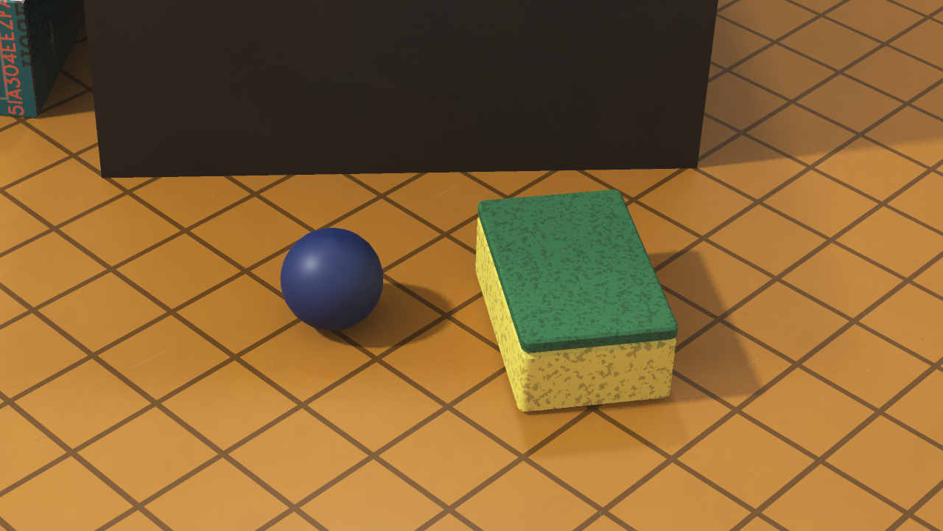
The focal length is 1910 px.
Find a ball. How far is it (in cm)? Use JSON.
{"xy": [331, 279], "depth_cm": 72.1}
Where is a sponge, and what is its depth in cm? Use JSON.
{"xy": [574, 301], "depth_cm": 71.0}
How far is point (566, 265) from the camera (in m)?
0.727
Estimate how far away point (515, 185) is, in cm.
83.0
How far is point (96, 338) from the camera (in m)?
0.739
